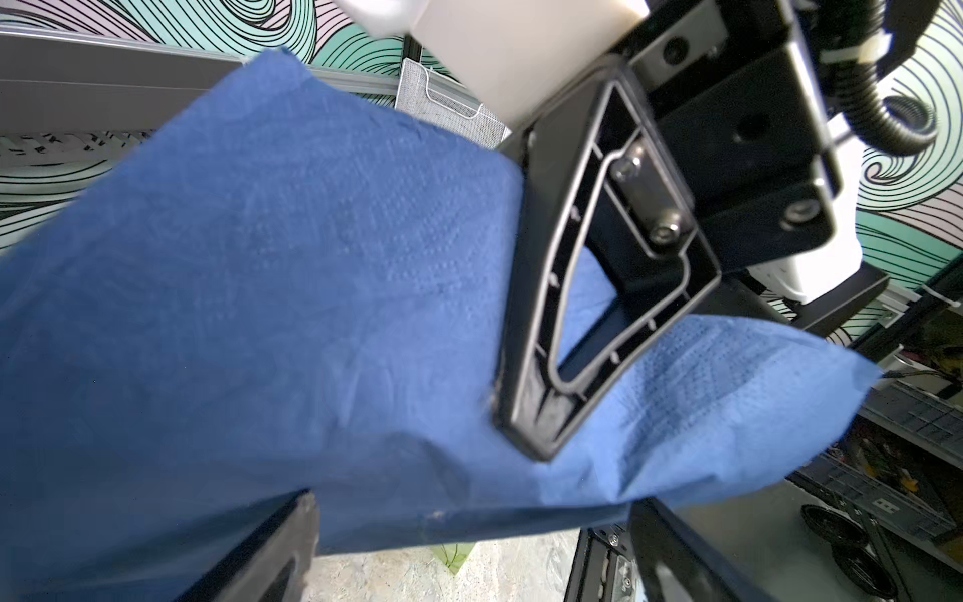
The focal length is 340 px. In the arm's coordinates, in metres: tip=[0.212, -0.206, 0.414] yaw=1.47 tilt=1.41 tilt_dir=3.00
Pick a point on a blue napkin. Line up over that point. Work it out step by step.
Blue napkin: at (260, 286)
Going straight down, the gripper lands at: (471, 505)
Error right in the image ≈ -0.054 m
Error up in the image ≈ 0.012 m
Image right, in the arm's axes = (cos(yaw), sin(yaw)) = (cos(1.47), sin(1.47)) = (0.101, 0.995)
Image up, in the arm's axes = (-sin(yaw), cos(yaw)) = (-0.995, 0.101)
Move = error right × image right + error up × image up = -0.054 × (0.101, 0.995) + 0.012 × (-0.995, 0.101) = (-0.017, -0.053) m
Target = tip + move = (0.212, -0.206) + (-0.017, -0.053) = (0.195, -0.259) m
Length of the move = √((-0.017)² + (-0.053)²) = 0.056 m
Lined up already (within 0.02 m)? 0.056 ≥ 0.02, so no
